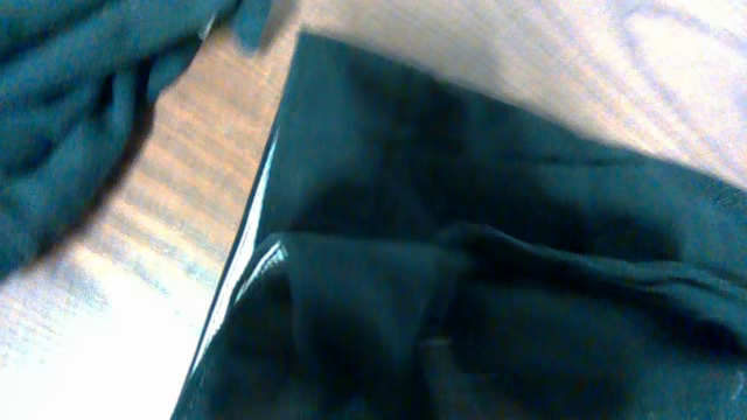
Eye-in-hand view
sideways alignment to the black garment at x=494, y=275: 5cm right
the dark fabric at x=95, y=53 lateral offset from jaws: 9cm left
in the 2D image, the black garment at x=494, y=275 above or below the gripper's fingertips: above
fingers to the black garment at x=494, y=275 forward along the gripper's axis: 7cm
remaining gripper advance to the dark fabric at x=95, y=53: 6cm
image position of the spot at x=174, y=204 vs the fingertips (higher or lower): higher
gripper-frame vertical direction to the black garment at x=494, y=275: down
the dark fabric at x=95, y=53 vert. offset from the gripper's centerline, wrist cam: 6cm up
